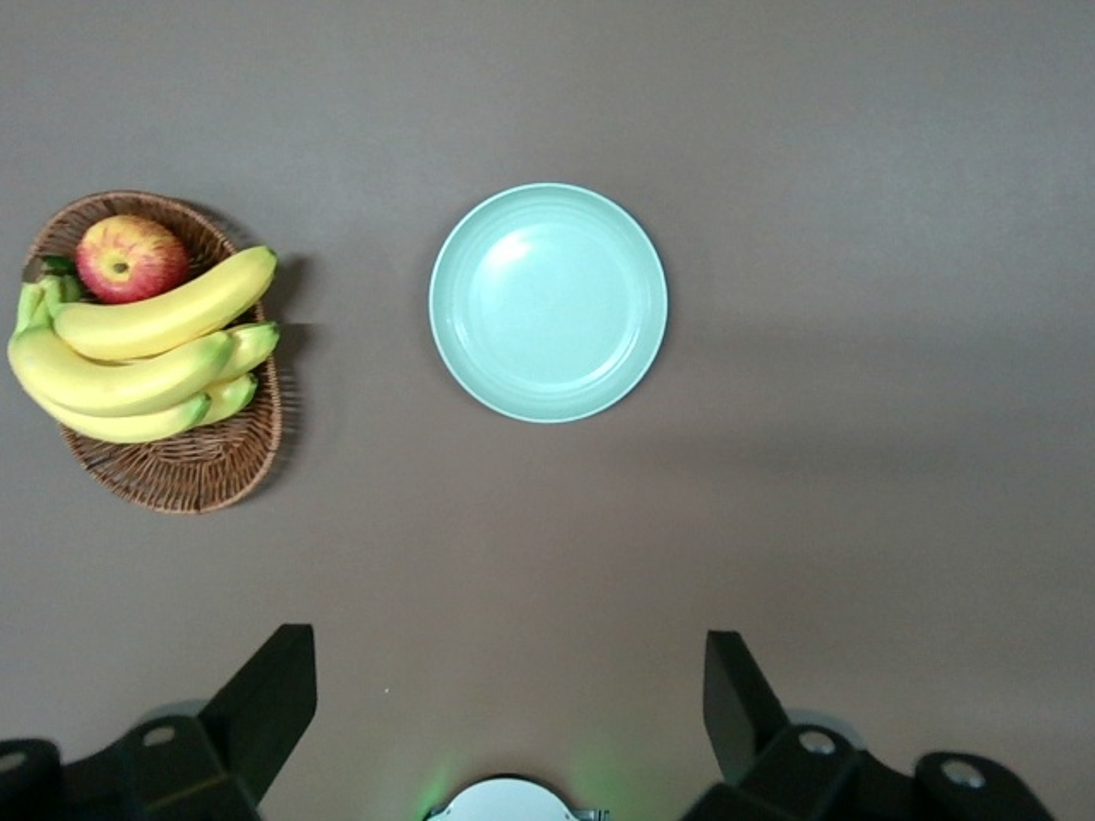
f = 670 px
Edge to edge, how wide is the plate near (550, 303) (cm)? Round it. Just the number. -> 20
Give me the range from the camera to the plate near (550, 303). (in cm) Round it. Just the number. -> 57
